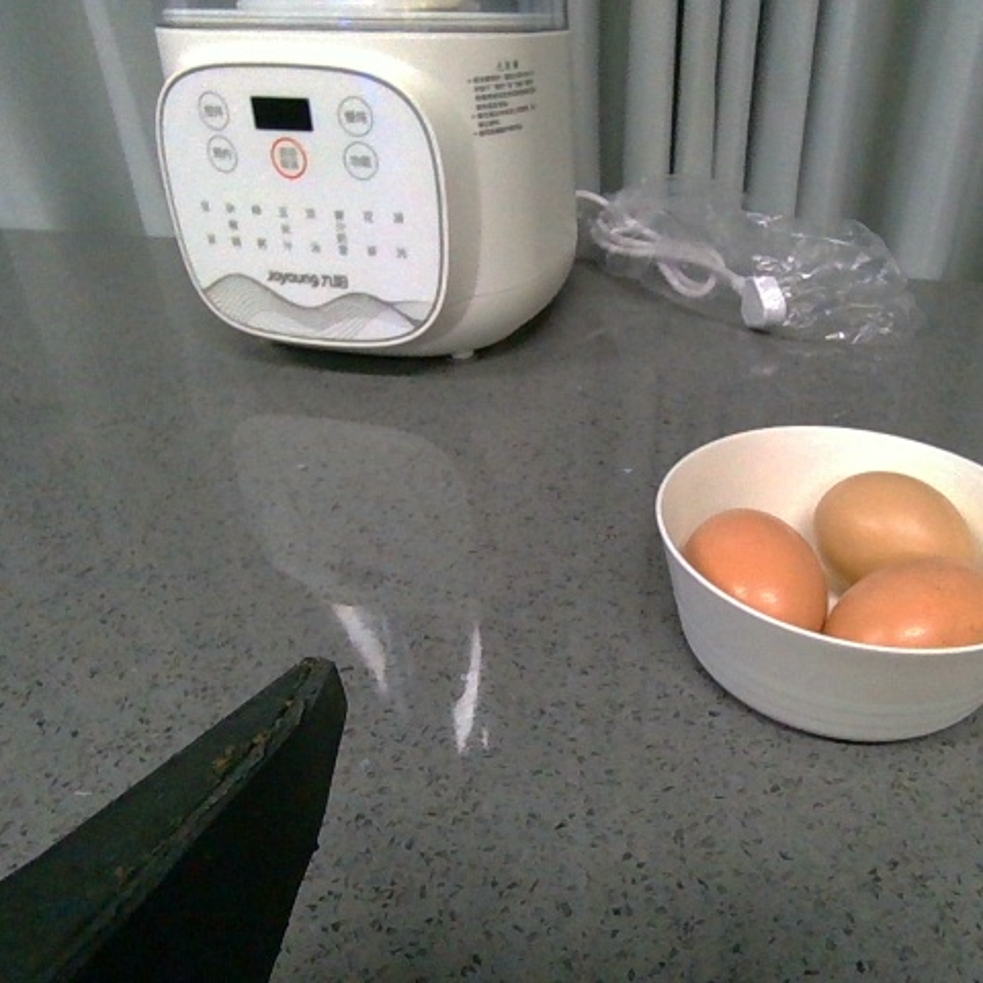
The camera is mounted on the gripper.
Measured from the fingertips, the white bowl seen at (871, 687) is 12.1 centimeters away.
